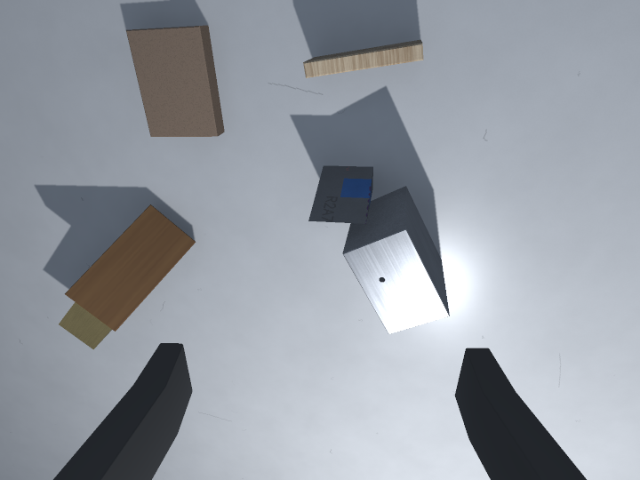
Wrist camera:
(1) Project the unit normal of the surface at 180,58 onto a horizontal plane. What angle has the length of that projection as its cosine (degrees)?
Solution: 90°
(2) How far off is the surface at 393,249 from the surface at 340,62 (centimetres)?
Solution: 12.3 centimeters
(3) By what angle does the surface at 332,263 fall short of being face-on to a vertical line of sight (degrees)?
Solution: 0°
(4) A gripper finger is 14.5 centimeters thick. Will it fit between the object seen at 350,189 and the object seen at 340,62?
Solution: no
